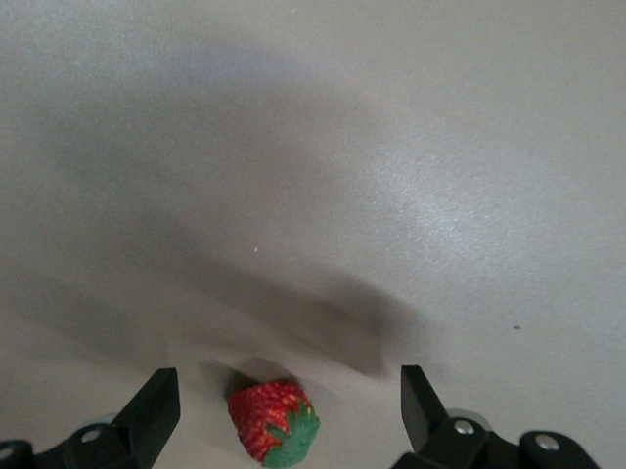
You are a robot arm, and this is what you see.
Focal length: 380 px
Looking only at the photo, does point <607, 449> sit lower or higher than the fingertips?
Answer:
lower
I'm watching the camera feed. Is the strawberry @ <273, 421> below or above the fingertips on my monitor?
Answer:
below
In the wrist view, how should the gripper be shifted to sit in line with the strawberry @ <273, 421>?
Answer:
left 0.2 inches, then down 0.3 inches
